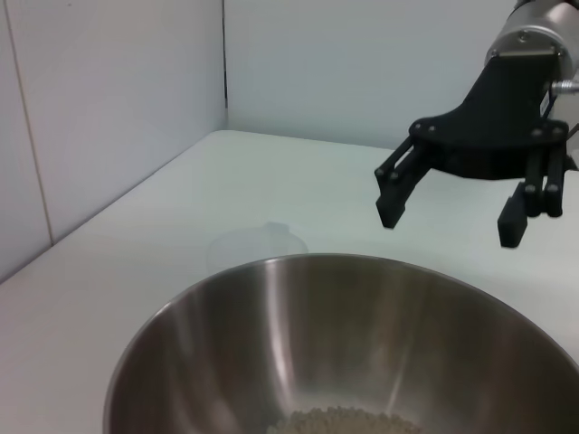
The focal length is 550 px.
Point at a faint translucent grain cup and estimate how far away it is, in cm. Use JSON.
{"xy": [258, 249], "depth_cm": 53.1}
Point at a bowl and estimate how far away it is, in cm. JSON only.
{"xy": [317, 344], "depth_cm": 35.4}
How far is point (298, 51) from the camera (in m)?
0.775
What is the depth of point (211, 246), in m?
0.533
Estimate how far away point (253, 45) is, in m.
0.792
